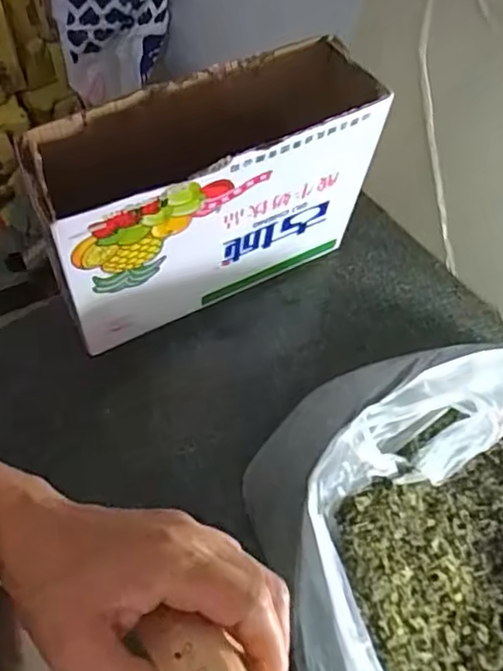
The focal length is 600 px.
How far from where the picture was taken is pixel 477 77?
604 mm

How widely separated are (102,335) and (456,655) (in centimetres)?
42.4

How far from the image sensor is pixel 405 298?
30.16 inches

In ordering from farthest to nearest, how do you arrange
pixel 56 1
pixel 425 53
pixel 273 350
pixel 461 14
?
pixel 56 1 > pixel 273 350 > pixel 425 53 > pixel 461 14

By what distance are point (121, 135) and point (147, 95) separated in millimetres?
47

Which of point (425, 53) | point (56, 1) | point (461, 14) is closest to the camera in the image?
point (461, 14)

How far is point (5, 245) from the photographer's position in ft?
3.84

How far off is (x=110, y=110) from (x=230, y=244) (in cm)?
19.2

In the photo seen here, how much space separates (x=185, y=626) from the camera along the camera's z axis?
288mm

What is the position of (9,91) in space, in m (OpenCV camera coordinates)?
(-0.510, -0.512, 1.176)

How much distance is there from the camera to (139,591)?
0.27 meters

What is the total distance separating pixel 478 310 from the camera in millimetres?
769

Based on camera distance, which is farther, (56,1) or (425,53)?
(56,1)

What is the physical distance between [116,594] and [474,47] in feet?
1.90

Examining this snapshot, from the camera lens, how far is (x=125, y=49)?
0.94 m

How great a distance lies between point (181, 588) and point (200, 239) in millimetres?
388

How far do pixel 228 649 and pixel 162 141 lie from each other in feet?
1.51

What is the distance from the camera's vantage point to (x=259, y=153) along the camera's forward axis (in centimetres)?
52.3

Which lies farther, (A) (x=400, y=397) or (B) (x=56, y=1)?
(B) (x=56, y=1)

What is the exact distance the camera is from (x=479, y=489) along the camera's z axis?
1.780ft

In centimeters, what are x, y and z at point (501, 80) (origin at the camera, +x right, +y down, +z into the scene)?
(24.6, -25.2, 58.5)

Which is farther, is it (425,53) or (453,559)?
(425,53)

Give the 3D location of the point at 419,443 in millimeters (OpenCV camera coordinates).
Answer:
(136, 85, 527)
